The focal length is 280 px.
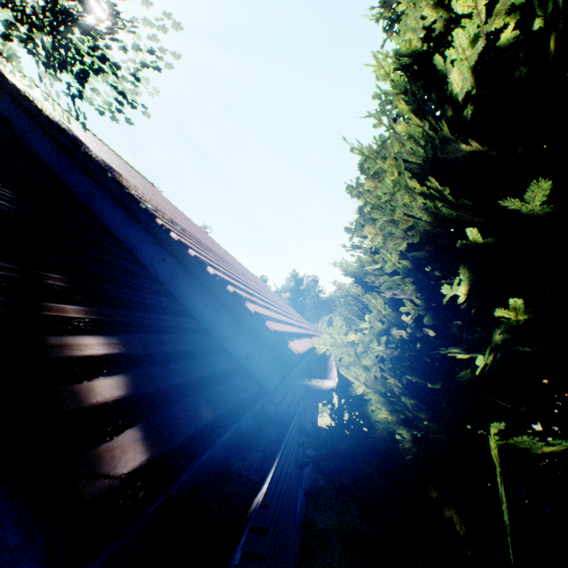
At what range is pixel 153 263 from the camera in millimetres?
2133

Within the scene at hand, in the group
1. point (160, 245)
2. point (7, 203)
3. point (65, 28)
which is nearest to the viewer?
point (7, 203)

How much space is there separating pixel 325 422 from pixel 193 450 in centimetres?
1249

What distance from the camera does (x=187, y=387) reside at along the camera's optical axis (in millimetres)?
1141

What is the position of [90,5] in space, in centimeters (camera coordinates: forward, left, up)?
(290, 198, 284)

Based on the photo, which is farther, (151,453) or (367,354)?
(367,354)

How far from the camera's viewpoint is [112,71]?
388 centimetres

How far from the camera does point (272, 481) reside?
2.16 metres

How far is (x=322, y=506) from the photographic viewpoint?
6086 millimetres

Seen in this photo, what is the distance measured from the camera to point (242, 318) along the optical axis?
1.86 m

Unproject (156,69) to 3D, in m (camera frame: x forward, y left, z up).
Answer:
(3.83, 1.72, 2.89)

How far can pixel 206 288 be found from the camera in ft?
6.35

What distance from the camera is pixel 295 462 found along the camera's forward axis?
3.69m

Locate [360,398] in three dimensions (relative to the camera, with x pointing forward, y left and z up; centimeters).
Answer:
(425, -115, -172)

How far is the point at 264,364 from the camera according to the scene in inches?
73.7

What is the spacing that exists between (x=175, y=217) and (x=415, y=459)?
372 centimetres

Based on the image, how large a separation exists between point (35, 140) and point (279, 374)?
2.96m

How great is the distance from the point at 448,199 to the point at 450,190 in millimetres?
452

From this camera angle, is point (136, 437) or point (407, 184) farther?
point (407, 184)

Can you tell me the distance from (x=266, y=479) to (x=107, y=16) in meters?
4.70

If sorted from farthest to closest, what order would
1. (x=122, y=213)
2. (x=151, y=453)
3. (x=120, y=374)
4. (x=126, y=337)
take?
(x=122, y=213) → (x=126, y=337) → (x=120, y=374) → (x=151, y=453)

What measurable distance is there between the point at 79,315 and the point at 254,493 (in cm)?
90

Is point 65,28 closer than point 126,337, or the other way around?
point 126,337
